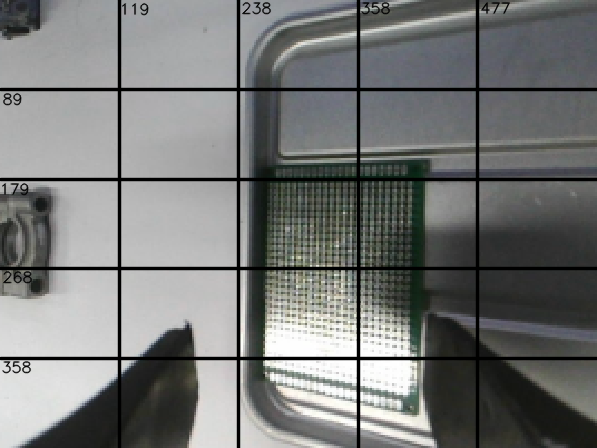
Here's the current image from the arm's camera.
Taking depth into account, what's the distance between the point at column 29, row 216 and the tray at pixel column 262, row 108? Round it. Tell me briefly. Around 6 in.
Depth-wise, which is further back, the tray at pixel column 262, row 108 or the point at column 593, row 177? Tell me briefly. Probably the tray at pixel column 262, row 108.
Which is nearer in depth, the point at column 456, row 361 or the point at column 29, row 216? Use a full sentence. The point at column 456, row 361 is closer to the camera.
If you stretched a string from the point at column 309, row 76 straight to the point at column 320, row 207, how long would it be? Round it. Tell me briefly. That's roughly 2 in.
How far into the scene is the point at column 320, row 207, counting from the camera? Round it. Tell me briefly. 7 in from the camera.
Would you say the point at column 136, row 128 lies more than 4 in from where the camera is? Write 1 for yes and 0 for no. 1
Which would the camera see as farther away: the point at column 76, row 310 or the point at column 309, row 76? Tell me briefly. My answer is the point at column 76, row 310.
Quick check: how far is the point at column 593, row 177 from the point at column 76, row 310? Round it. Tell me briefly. That's roughly 9 in.
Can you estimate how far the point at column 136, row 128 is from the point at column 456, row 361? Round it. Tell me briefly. I get 7 in.
